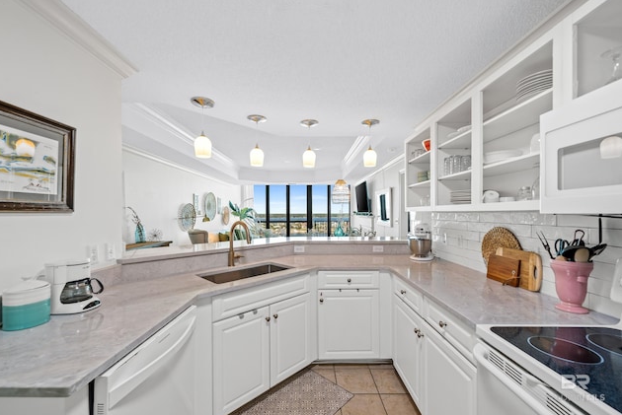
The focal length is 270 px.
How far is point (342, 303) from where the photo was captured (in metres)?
2.28

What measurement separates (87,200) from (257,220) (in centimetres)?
673

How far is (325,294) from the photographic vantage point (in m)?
2.29

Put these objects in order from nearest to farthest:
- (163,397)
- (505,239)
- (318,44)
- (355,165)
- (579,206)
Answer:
(579,206) → (163,397) → (318,44) → (505,239) → (355,165)

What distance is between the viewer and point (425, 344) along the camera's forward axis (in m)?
1.65

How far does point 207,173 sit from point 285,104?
4.41 meters

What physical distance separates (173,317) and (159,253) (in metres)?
0.89

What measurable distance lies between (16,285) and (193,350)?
0.84 meters

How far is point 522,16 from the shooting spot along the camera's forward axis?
1.25m

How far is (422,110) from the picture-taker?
237 cm

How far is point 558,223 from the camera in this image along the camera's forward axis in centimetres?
145

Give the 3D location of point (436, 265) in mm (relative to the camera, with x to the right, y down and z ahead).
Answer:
(1091, 504, 2333)

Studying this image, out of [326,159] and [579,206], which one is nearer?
[579,206]

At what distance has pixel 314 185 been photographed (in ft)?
30.6

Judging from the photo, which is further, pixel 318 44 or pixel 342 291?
pixel 342 291

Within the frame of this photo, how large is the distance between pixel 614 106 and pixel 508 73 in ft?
2.54

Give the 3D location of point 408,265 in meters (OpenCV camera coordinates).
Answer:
(0.85, 0.51, 2.34)

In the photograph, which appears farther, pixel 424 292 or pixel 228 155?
pixel 228 155

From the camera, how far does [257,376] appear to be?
6.06 feet

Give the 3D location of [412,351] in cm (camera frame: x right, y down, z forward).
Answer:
(69, 98, 184)

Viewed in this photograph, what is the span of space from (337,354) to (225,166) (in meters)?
5.17

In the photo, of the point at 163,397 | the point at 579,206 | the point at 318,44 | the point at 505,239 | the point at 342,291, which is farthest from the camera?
the point at 342,291

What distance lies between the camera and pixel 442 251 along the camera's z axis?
2600mm
